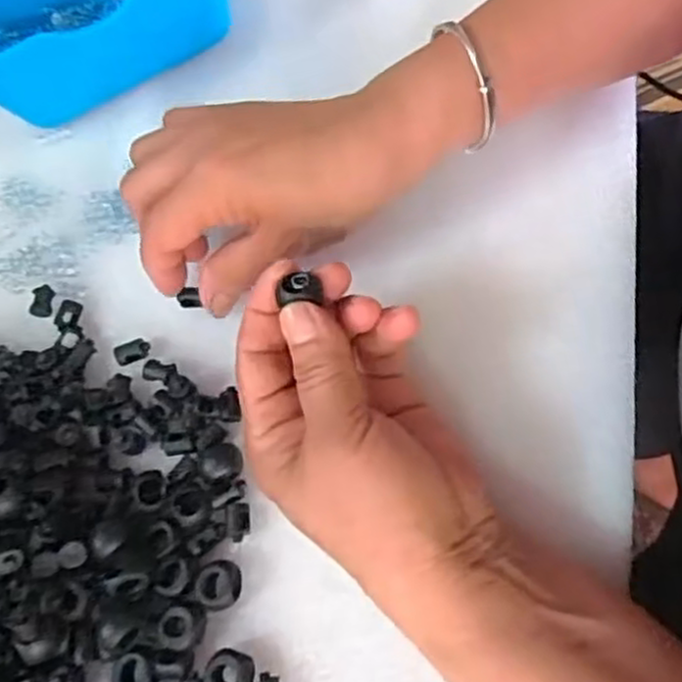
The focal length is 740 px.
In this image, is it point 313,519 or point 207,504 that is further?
point 207,504

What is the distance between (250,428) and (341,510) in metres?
0.051

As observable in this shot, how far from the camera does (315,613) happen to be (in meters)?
0.314

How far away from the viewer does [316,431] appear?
0.881 feet

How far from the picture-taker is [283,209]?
0.304 meters

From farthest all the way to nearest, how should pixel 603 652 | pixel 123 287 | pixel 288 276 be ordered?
pixel 123 287, pixel 288 276, pixel 603 652

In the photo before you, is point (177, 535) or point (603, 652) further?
point (177, 535)

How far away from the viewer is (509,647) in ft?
0.823

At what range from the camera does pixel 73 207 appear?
399 millimetres

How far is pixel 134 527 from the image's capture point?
32.3 cm

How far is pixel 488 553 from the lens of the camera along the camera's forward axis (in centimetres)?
26.8

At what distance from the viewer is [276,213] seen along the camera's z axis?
1.004 feet

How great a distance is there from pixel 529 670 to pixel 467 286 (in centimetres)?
16.1

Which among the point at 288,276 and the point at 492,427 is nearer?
the point at 288,276

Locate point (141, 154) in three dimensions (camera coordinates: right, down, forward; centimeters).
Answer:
(-8.8, -8.5, 34.0)

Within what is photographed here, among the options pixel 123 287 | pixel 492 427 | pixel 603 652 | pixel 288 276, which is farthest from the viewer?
pixel 123 287

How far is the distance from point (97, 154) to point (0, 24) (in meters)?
0.103

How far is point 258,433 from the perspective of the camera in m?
0.288

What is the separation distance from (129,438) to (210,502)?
0.047m

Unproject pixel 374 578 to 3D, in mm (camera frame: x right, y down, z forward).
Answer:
(13, 79, 263)

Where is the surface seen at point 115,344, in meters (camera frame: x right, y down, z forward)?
(-0.103, 0.000, 0.368)

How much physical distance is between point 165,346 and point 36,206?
0.112m

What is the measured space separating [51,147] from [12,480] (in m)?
0.183
